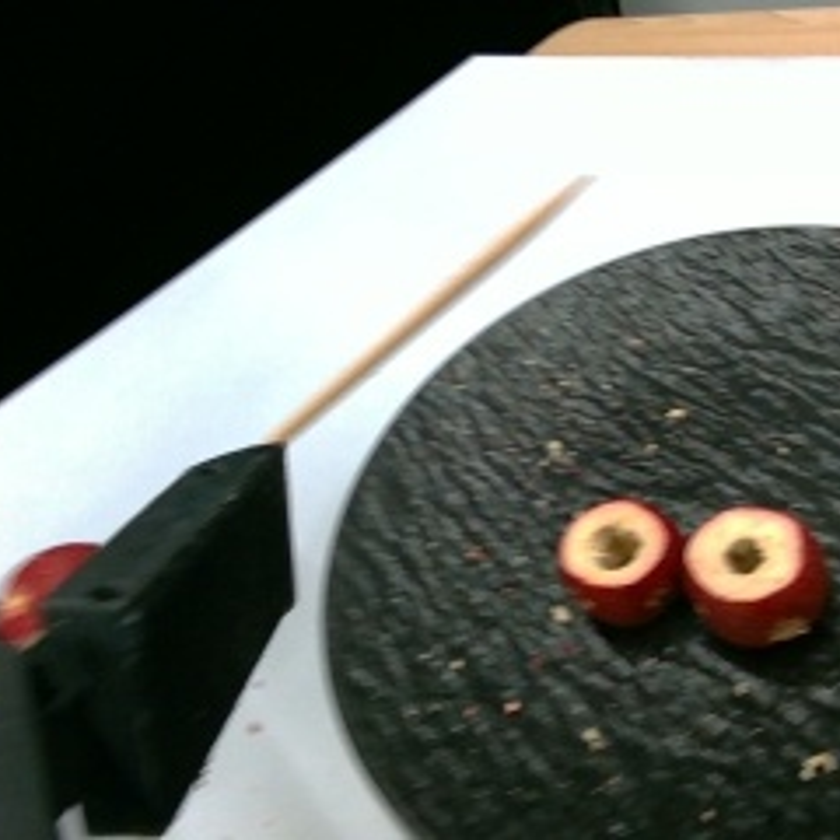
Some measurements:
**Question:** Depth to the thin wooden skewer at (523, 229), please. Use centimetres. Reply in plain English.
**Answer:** The distance from the camera to the thin wooden skewer at (523, 229) is 36.8 centimetres.

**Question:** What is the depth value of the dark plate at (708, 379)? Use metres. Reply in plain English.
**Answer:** Along the camera's viewing axis, the dark plate at (708, 379) is 0.231 metres out.

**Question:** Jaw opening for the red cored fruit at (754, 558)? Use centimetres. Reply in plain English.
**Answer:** The real width of the red cored fruit at (754, 558) is roughly 2.9 centimetres.

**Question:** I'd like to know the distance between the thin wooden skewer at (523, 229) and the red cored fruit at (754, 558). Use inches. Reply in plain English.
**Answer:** Between the thin wooden skewer at (523, 229) and the red cored fruit at (754, 558), the distance is 9.4 inches.

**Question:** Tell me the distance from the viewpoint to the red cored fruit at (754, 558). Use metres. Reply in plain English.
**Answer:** The red cored fruit at (754, 558) sits 0.171 metres from the camera.

